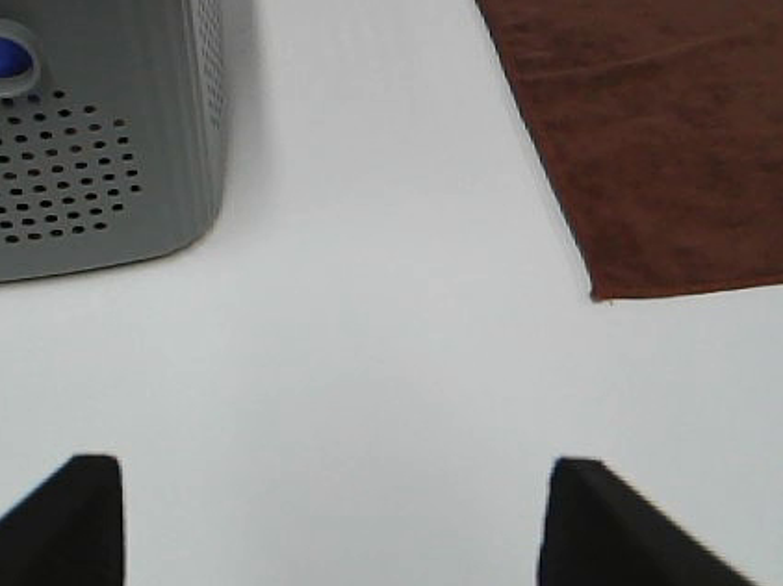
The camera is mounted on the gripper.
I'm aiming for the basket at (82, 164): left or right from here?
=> My answer: left.
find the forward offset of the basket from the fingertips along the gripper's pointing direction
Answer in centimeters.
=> It's 30.2 cm.
